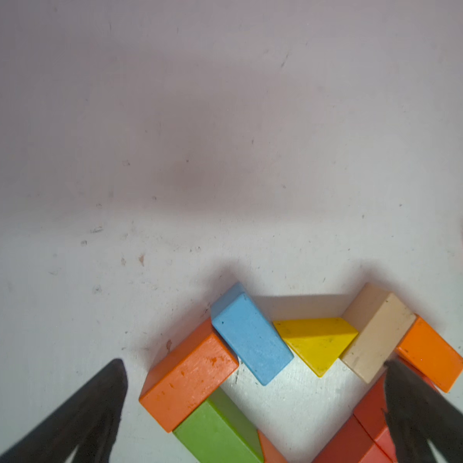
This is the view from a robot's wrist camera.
[request] Is the orange brick located at [197, 367] positioned less than 200mm from the arm's fingertips? (yes/no)
[reply] yes
[request] Give the vertical distance between the gripper's pointing direction and the green brick located at [217, 435] in the hand-mounted camera view.
[reply] down by 103mm
[request] How far is the green brick located at [217, 435] beyond where the jaws currently end, along the gripper axis?
[reply] 32mm
[request] The green brick located at [217, 435] is on the left or the right of the end effector?
[reply] left
